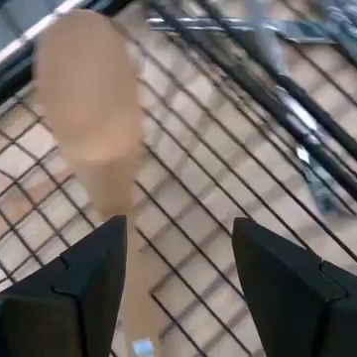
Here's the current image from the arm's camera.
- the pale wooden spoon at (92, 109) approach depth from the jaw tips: 5.8 centimetres
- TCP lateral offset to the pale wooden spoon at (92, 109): 3.8 centimetres left
